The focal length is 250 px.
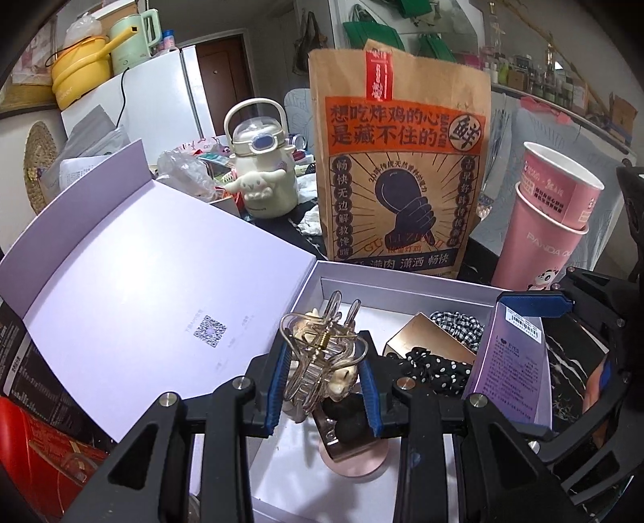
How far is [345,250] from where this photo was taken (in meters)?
0.23

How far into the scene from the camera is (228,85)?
256.3 centimetres

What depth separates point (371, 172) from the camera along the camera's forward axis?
7.18 inches

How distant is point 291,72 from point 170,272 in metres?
2.78

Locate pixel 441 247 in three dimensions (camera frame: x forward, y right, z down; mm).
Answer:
(231, 123, -26)

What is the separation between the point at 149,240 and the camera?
0.602ft

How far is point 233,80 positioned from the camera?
2.56 m

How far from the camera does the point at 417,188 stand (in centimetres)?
19.2

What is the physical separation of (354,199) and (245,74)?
3.81 m

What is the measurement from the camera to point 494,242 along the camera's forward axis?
0.63 m

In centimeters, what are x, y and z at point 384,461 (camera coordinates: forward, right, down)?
(14.5, 4.9, 14.6)

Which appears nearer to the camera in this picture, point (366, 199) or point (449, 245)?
point (366, 199)

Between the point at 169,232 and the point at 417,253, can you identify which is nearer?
the point at 169,232

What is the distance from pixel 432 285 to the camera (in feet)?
0.68

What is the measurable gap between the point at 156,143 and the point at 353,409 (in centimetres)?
87.9

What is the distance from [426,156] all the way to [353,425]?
7.87 inches

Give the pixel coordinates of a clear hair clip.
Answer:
[322,353]

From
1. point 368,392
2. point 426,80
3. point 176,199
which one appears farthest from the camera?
point 176,199
